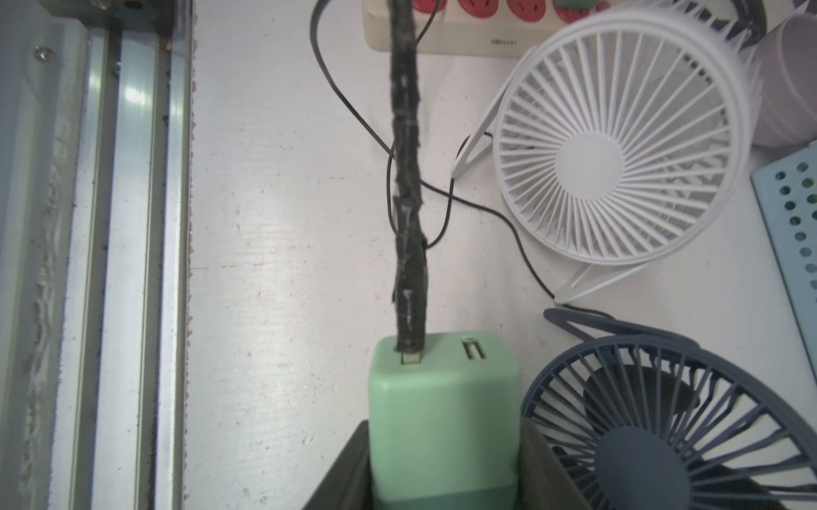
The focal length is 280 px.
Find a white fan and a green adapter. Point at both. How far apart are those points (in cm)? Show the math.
White fan: pixel (625, 107), depth ≈ 13.7 cm
Green adapter: pixel (447, 399), depth ≈ 6.7 cm
Gap across the image ≈ 13.5 cm
Depth gap = 13.7 − 6.7 = 7.0 cm
Distance = √(gap across the image² + depth gap²) = √(13.5² + 7.0²) = 15.2 cm
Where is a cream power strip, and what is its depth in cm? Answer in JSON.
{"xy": [500, 34], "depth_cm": 24.4}
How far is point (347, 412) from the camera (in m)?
0.192
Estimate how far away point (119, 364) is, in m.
0.172
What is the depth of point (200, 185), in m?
0.198
